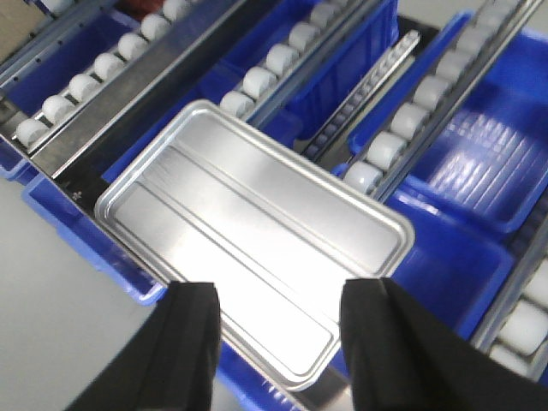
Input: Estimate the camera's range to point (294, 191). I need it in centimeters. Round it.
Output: 36 cm
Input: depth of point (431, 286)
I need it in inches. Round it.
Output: 34 in
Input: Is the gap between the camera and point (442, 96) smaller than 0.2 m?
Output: no
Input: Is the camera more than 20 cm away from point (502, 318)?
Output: yes
